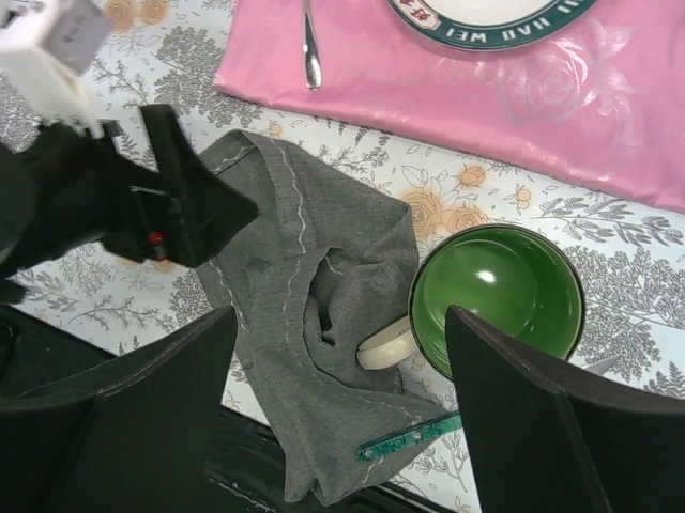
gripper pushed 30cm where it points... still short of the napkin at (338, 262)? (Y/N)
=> N
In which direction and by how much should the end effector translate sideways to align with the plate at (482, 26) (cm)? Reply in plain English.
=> 11.3cm right.
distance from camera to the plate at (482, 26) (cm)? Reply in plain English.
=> It's roughly 33.7cm from the lens.
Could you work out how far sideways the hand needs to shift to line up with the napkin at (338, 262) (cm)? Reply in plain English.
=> Estimate: 0.3cm left.
